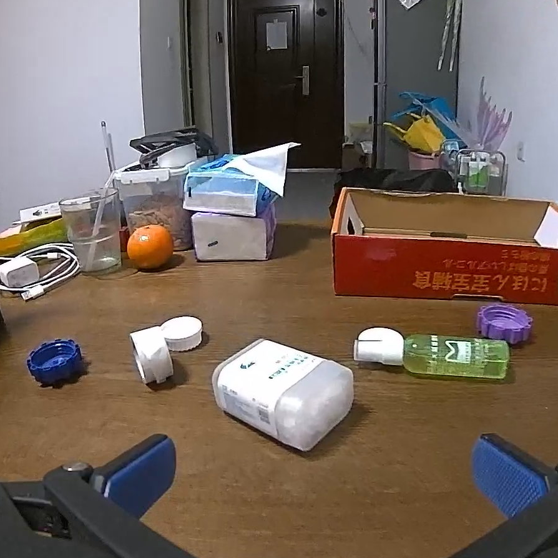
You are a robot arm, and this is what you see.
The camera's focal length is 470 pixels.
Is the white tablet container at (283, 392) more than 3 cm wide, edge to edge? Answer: yes
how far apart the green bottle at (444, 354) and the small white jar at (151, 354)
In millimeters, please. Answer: The distance is about 240 mm.
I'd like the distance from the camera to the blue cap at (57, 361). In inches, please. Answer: 15.4 in, roughly.
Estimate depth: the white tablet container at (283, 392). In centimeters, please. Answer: Roughly 30.9 cm from the viewpoint.
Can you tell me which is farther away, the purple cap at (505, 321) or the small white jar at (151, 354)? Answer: Looks like the purple cap.
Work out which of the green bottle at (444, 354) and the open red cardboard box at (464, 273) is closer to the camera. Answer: Looks like the green bottle.
